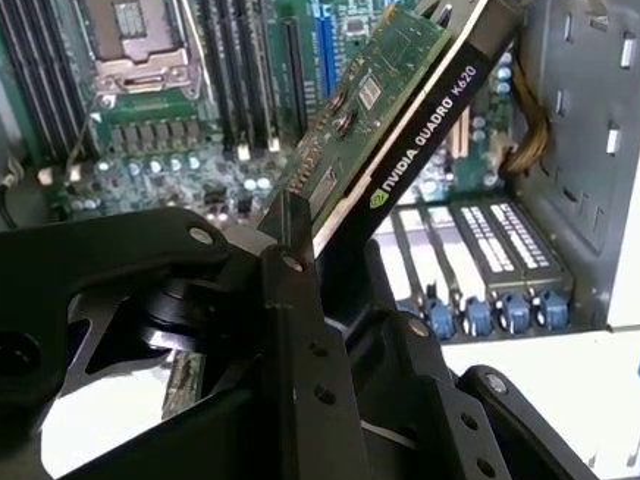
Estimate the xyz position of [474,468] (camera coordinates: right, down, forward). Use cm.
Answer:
(2.1, 3.1, 7.9)

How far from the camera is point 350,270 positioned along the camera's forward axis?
14.3 centimetres

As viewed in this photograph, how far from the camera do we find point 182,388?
0.376 feet

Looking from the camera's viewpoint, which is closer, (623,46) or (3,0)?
(623,46)

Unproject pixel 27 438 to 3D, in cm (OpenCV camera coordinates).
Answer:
(-3.5, 2.4, 6.7)

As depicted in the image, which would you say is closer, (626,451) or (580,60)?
(580,60)

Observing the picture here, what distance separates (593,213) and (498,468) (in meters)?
0.245

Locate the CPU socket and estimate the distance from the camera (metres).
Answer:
(125,21), 0.347 metres

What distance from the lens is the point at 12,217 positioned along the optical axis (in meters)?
0.362

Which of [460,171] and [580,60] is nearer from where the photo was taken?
[580,60]

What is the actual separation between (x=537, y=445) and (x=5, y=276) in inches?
3.46

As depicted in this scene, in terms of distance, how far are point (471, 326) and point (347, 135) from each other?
18.3cm

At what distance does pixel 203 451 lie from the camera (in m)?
0.073

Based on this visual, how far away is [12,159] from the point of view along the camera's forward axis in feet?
1.224

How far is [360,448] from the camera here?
0.076 meters

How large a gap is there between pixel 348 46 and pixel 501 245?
6.04 inches

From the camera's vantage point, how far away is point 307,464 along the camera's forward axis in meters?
0.069

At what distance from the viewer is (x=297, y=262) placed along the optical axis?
0.393 ft

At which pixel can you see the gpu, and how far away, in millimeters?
(411, 131), 134 millimeters
